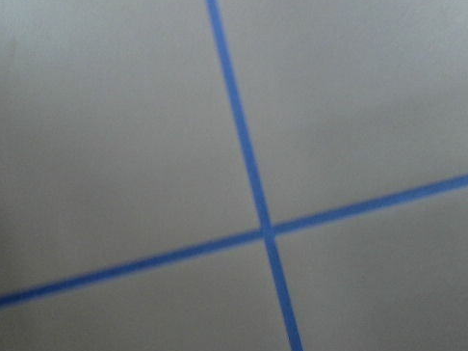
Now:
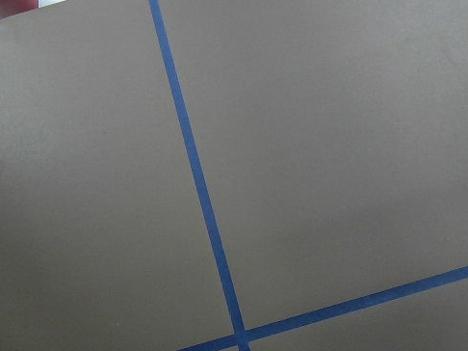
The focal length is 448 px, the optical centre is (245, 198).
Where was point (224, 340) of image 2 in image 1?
[250, 235]
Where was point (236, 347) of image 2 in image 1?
[262, 242]
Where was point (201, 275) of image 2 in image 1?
[228, 167]
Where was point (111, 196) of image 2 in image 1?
[131, 81]
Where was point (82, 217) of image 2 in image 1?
[101, 103]
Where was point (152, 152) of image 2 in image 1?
[175, 34]
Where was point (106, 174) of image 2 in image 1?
[126, 56]
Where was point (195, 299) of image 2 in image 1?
[220, 191]
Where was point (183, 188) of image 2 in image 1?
[209, 75]
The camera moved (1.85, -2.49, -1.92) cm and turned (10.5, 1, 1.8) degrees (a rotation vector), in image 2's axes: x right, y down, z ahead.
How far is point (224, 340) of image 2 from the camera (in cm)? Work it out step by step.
Match in image 1: (250, 235)
Lens distortion: small
With the camera's turn undone = (250, 235) rotated by (-10.5, -1, -1.8) degrees = (245, 320)
Parallax in x = 245 − 224 = 21 px
Pixels from centre = 245 − 245 = 0 px
Depth = (focal length × move right − pixels from centre × move ahead) / parallax = (448 × 1.85 − 0 × (-1.92)) / 21 = (828.8 − 0) / 21 = 828.8 / 21 = 39.5 cm
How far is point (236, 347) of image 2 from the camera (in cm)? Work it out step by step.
Match in image 1: (262, 242)
Lens distortion: small
With the camera's turn undone = (262, 242) rotated by (-10.5, -1, -1.8) degrees = (257, 327)
Parallax in x = 257 − 236 = 21 px
Pixels from centre = 257 − 245 = 12 px
Depth = (focal length × move right − pixels from centre × move ahead) / parallax = (448 × 1.85 − 12 × (-1.92)) / 21 = (828.8 − (-23.04)) / 21 = 851.84 / 21 = 40.6 cm
